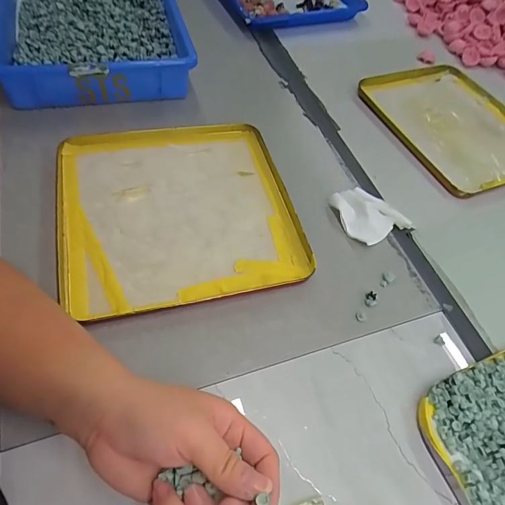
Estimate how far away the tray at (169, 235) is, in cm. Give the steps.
Opposite edges: (56, 258), (315, 259)
Real size ≈ 28.3 cm
Apparent size = sqrt((315 - 56)^2 + (259 - 258)^2) = 259 px
Focal length ≈ 390 px
Depth = focal length * real size / apparent size = 390 * 28.3 / 259 = 42.6 cm
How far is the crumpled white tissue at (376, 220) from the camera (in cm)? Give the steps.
Opposite edges: (329, 198), (412, 227)
Real size ≈ 10.2 cm
Apparent size = sqrt((412 - 329)^2 + (227 - 198)^2) = 88 px
Depth = focal length * real size / apparent size = 390 * 10.2 / 88 = 45.2 cm
